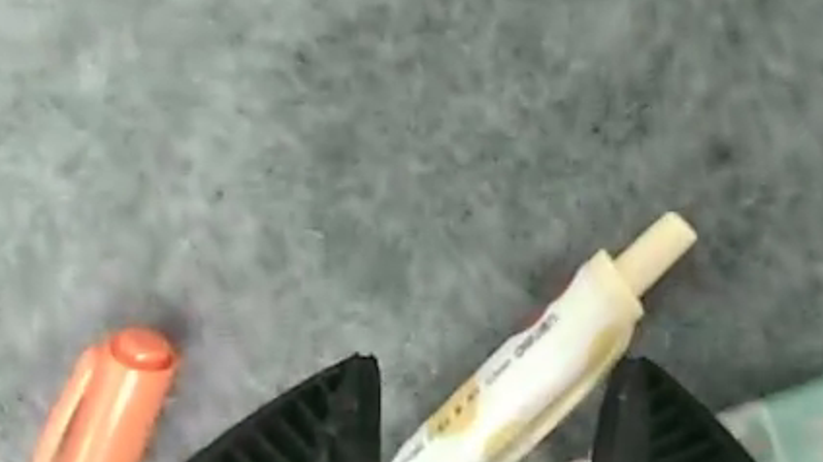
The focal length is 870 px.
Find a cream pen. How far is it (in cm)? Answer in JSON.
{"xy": [511, 389], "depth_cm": 12.4}
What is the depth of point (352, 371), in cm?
12.0
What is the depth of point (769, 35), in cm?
11.7
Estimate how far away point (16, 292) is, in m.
0.148
